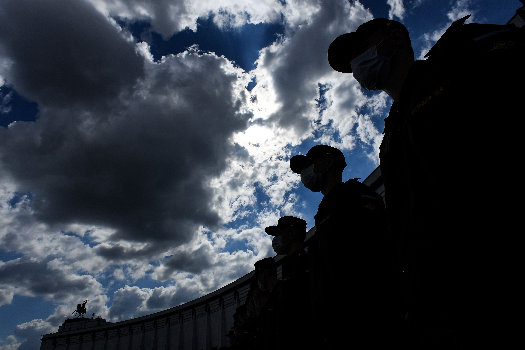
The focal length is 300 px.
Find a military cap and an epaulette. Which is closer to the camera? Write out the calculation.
Military cap: pixel (354, 39), depth ≈ 93.3 cm
Epaulette: pixel (447, 37), depth ≈ 55.7 cm
Comparison: 55.7 < 93.3
Closer: epaulette
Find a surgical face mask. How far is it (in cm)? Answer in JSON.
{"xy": [371, 68], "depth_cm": 83.6}
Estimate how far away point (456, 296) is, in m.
0.46
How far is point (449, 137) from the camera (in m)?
0.51
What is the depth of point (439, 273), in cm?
48.2
